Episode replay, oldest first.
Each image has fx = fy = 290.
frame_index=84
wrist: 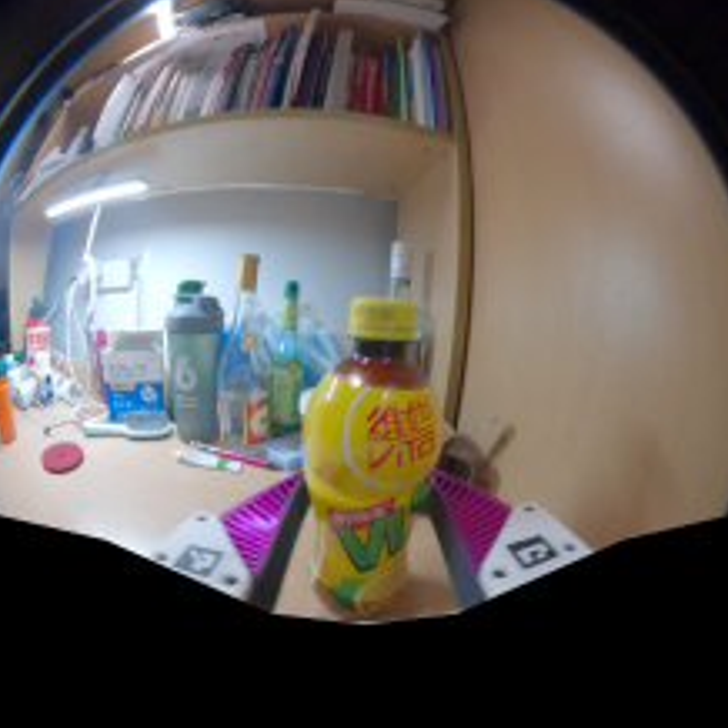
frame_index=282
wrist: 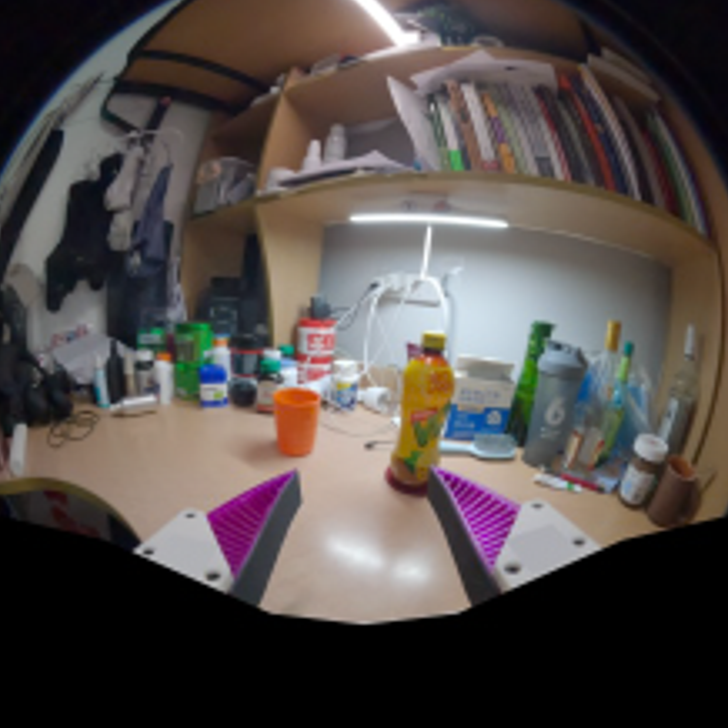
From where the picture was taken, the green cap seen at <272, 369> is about 56.2 cm away.
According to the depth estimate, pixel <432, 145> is 40.4 cm from the camera.
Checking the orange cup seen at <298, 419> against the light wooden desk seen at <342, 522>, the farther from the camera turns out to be the orange cup.
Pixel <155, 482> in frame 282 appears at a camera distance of 29.6 cm.
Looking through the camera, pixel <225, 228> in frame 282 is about 83.2 cm away.
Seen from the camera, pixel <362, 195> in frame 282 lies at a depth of 48.8 cm.
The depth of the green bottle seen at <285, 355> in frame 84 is 43.5 cm.
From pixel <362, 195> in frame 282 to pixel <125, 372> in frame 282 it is 61.4 cm.
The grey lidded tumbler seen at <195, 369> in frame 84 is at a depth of 35.9 cm.
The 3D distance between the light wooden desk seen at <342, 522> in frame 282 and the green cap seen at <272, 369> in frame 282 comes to 34.7 cm.
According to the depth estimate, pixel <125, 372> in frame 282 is 46.7 cm from the camera.
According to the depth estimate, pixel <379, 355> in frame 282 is 90.7 cm from the camera.
